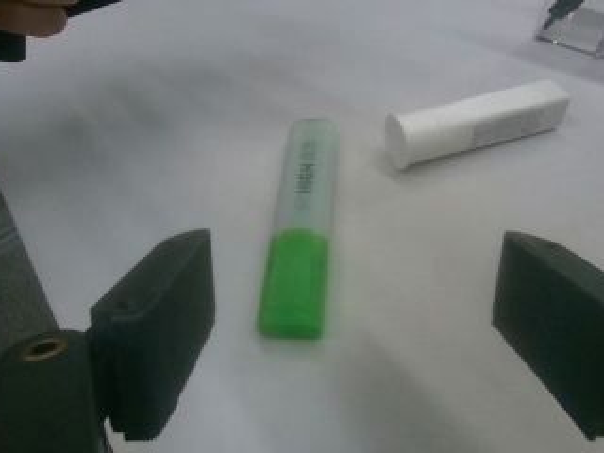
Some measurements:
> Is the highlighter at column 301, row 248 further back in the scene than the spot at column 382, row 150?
Nope.
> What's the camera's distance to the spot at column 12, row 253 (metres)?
The depth is 1.116 m.
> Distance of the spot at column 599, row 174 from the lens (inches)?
Close to 7.3 in.
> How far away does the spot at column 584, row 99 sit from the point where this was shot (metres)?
I'd say 0.221 m.
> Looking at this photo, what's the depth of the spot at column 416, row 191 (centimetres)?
About 19.3 cm.
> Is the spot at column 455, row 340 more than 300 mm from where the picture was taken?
Nope.
